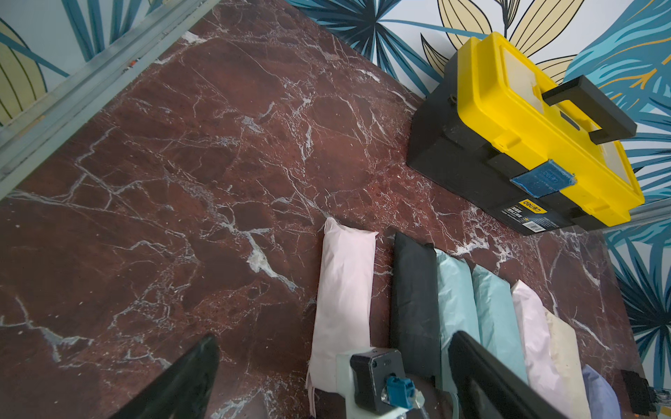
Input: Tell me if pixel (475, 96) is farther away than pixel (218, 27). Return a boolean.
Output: false
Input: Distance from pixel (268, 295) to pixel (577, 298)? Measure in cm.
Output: 68.1
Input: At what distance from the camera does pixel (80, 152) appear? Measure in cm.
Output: 24.3
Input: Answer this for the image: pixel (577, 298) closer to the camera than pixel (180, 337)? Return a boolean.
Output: false
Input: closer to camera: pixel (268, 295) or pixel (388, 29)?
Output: pixel (268, 295)
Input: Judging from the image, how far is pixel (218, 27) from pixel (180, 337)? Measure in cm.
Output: 41.6
